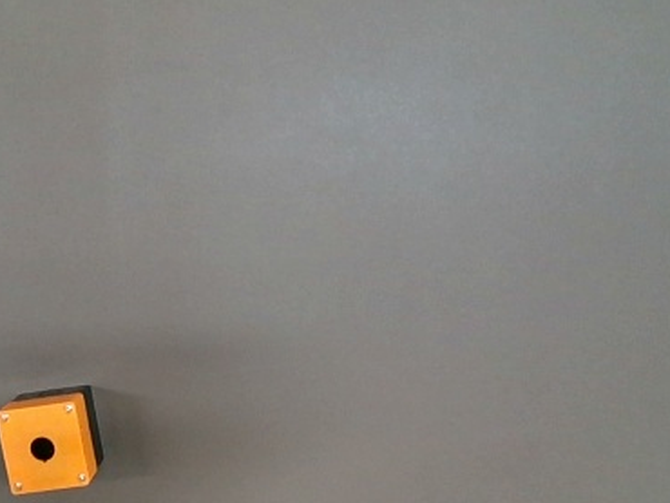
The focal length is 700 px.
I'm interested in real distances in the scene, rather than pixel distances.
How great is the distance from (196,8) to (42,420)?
0.386 meters

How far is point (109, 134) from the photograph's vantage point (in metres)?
0.624

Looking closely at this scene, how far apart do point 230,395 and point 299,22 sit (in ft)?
1.125

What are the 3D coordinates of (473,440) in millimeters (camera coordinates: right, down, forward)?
(131, 182, 677)

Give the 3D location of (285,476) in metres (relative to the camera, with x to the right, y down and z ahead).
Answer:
(-0.048, 0.218, 0.660)

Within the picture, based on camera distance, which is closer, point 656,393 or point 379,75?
point 379,75

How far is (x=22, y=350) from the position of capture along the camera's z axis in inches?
24.65

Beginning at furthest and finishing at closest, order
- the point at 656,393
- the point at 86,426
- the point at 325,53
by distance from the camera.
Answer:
the point at 656,393 > the point at 325,53 > the point at 86,426

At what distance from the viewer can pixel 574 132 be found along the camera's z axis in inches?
26.29

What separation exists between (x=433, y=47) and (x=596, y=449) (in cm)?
40.6

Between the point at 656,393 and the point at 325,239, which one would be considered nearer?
the point at 325,239

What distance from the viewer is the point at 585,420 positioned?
2.254 ft

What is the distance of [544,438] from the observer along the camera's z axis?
26.92 inches

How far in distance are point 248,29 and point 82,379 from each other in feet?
1.162

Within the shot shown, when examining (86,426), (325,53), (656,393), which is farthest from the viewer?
(656,393)

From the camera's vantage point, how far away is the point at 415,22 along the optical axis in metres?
0.646

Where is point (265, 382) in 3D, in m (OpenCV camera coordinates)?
(-0.066, 0.124, 0.653)

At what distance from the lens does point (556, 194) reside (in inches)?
26.37

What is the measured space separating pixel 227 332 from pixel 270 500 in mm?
172

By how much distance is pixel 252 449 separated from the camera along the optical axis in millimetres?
655

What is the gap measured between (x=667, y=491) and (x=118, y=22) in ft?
2.219

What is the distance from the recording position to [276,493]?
66.1cm

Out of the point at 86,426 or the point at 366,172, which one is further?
the point at 366,172
